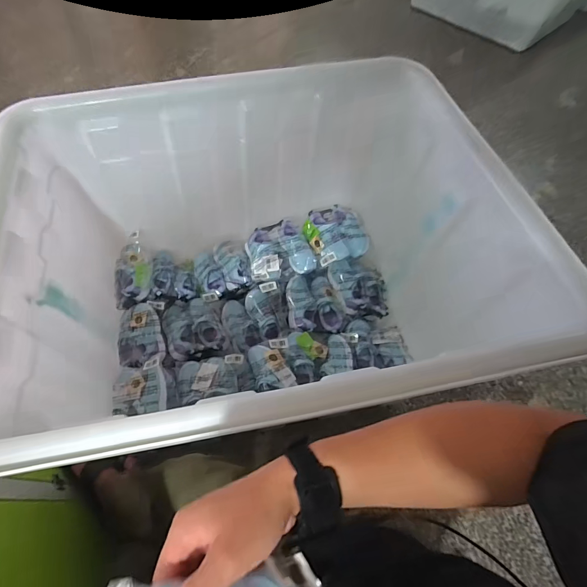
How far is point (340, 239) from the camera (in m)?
1.065
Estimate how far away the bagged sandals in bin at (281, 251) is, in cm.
109.2
